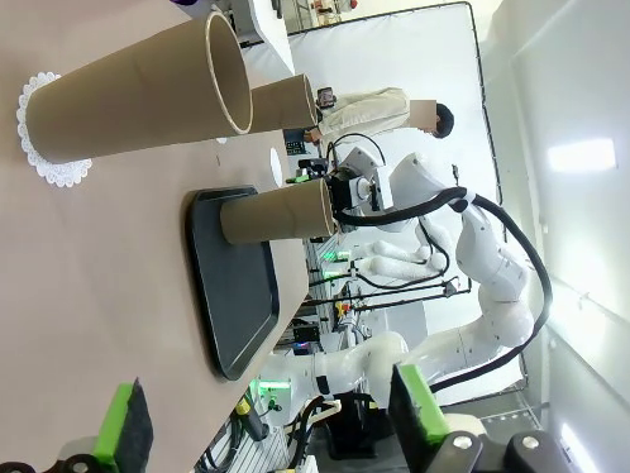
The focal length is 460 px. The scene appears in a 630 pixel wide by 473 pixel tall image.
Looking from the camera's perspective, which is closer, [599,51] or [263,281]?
[263,281]

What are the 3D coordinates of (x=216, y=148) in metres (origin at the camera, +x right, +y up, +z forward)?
(-0.154, 0.139, 0.704)

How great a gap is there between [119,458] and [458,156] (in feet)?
12.44

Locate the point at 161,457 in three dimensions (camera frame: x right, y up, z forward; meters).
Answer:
(-0.148, -0.221, 0.402)

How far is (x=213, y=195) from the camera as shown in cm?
63.2

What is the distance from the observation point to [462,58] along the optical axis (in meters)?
3.49

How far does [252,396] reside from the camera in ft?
3.47

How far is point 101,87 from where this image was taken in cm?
26.4

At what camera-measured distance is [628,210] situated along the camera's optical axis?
2.26 meters

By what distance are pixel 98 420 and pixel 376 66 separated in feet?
11.71

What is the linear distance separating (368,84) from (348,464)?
343.5cm

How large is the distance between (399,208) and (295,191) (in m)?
0.29

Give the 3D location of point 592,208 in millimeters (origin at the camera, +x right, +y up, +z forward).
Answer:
(1898, 177, 2734)

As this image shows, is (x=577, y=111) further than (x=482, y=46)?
No

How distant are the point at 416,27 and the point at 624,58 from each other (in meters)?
1.86

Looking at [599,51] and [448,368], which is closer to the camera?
[448,368]

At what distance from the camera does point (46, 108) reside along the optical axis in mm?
278

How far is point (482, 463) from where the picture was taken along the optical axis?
3.54 inches

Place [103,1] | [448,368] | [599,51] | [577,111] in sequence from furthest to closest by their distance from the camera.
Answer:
1. [577,111]
2. [599,51]
3. [448,368]
4. [103,1]

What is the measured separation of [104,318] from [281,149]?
0.91 meters

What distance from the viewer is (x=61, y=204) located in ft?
1.05

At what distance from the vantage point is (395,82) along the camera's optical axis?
3.51 metres

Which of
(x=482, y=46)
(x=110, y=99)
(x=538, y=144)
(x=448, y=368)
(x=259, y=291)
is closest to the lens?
(x=110, y=99)
